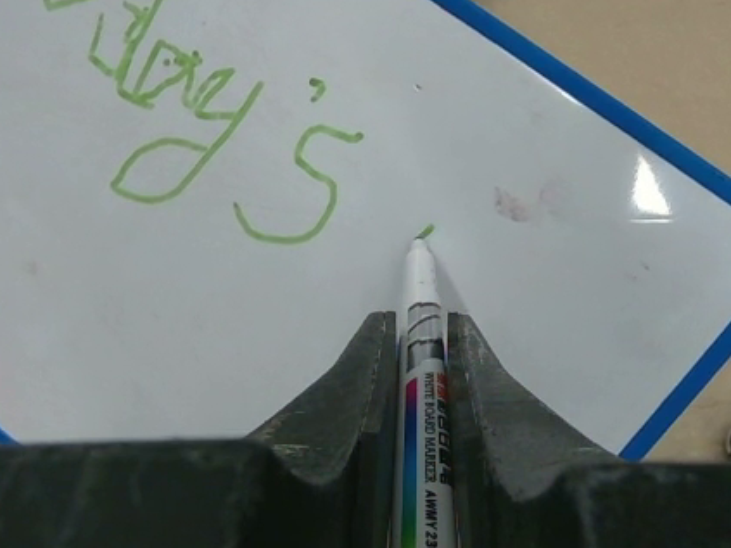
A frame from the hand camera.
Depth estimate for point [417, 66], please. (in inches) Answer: 7.6 in
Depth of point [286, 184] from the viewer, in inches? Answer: 8.2 in
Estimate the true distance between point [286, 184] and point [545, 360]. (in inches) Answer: 3.7 in
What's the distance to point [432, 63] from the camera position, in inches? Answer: 7.5 in
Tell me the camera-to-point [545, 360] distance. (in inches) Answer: 7.7 in
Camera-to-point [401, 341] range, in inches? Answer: 5.4 in
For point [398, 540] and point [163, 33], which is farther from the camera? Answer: Point [163, 33]
